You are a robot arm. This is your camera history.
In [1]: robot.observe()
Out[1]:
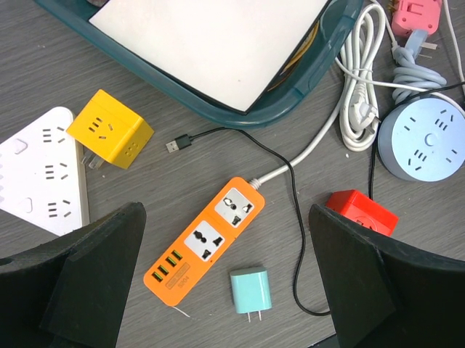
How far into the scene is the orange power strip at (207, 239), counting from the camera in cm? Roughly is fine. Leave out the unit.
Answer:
31
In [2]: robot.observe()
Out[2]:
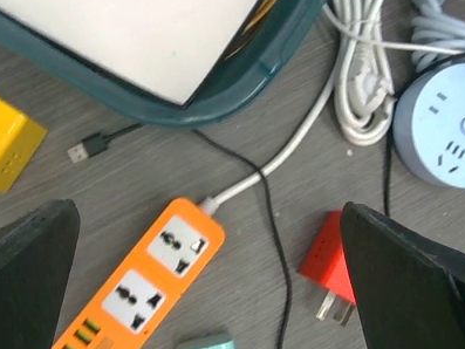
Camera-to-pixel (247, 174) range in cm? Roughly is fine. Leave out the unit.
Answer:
38
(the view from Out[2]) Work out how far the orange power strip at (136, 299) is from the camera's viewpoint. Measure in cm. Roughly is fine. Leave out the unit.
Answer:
33
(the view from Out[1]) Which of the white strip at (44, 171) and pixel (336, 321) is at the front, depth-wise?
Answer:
pixel (336, 321)
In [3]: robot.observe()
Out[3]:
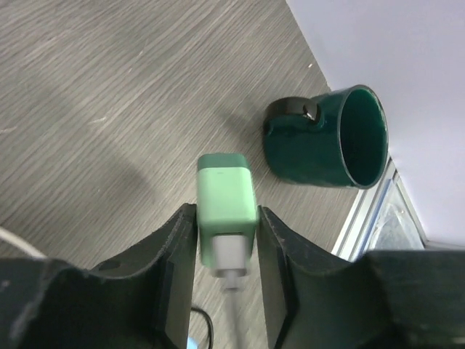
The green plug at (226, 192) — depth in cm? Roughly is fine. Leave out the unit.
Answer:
13
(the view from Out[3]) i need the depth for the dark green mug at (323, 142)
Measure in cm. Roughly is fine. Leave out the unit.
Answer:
23
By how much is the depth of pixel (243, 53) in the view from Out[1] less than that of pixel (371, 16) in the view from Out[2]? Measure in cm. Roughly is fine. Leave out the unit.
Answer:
8
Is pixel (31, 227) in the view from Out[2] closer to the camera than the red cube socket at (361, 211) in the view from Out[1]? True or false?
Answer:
true
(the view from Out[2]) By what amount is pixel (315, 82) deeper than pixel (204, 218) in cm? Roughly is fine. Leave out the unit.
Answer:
5
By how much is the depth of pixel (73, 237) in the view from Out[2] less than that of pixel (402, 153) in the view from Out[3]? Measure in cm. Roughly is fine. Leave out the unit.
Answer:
31
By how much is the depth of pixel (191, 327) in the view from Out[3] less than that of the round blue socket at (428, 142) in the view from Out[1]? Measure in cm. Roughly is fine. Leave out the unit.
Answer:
11
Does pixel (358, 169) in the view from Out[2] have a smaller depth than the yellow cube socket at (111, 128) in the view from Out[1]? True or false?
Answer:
false
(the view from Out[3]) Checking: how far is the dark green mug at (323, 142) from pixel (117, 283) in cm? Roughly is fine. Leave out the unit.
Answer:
21
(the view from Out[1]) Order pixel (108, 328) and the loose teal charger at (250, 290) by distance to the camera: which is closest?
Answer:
pixel (108, 328)
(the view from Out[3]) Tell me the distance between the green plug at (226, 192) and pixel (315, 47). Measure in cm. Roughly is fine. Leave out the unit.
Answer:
30
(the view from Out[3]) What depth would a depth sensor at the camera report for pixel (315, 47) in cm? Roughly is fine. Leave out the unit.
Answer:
36
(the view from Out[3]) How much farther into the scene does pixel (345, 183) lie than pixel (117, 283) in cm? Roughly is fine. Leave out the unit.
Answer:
19
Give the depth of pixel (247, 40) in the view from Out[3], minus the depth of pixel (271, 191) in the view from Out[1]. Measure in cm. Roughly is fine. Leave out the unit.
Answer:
-8
